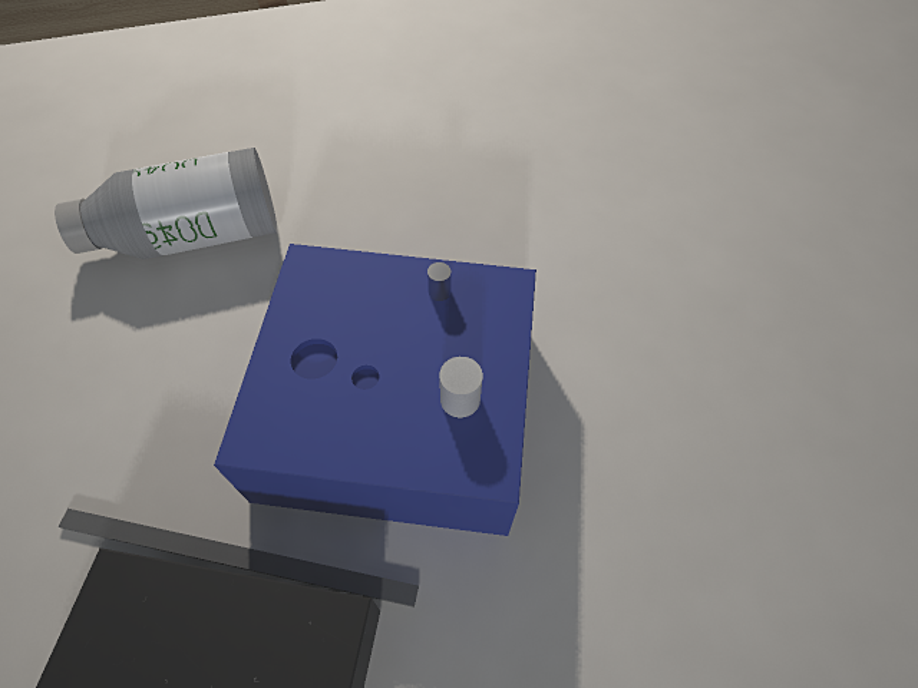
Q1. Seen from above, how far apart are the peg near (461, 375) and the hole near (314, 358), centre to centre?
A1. 2.8 inches.

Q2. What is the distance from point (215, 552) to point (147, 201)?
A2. 7.7 inches.

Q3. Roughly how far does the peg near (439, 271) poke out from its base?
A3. 0.7 inches.

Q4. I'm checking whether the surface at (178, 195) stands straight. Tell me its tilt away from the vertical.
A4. 57 deg.

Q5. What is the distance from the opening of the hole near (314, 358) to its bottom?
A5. 0.2 inches.

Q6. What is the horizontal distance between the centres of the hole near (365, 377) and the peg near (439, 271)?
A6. 2.3 inches.

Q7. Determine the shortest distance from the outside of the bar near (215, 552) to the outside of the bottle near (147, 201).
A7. 5.7 inches.

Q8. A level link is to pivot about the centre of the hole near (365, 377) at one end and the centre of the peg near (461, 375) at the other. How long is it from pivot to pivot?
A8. 1.8 inches.

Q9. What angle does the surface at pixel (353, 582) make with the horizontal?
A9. 1 deg.

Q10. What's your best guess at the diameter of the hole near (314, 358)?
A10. 0.8 inches.

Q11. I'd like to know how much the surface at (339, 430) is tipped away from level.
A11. 0 deg.

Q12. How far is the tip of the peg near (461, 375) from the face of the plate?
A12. 0.9 inches.

